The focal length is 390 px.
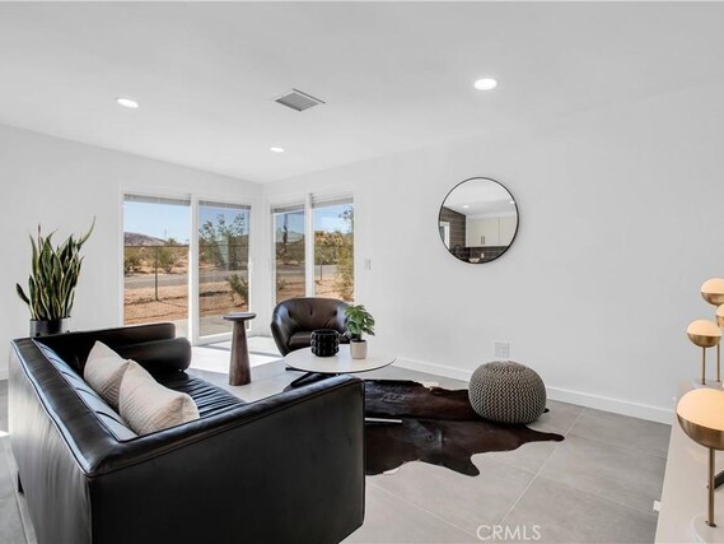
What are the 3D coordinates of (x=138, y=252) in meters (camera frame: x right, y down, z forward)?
(-2.73, -0.23, 4.89)

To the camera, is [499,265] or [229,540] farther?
[499,265]

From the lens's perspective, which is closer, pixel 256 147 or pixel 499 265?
pixel 499 265

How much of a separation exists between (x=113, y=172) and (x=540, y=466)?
5.02 m

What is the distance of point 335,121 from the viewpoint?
3475 millimetres

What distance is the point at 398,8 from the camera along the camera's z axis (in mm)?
1957

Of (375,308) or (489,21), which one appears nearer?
(489,21)

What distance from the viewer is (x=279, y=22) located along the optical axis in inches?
82.8

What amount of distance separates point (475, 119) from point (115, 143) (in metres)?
3.76

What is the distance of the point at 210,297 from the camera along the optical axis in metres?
5.57

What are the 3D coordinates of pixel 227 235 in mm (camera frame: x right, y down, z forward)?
(-1943, -535, 5750)

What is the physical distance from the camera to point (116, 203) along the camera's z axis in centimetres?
459

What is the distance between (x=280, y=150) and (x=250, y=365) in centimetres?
233

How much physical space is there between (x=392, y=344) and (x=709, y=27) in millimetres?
3511

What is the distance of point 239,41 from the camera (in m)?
2.29

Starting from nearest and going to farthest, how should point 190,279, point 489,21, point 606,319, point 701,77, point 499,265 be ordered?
point 489,21, point 701,77, point 606,319, point 499,265, point 190,279

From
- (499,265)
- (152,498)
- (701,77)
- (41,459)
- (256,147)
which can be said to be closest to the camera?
(152,498)

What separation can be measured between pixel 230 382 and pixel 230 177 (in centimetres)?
319

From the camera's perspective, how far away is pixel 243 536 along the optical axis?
1.05m

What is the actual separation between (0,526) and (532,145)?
4067mm

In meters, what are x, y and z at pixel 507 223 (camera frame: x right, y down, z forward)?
(1.31, -0.44, 3.50)

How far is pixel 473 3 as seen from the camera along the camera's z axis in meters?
1.90

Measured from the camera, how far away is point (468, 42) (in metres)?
2.21
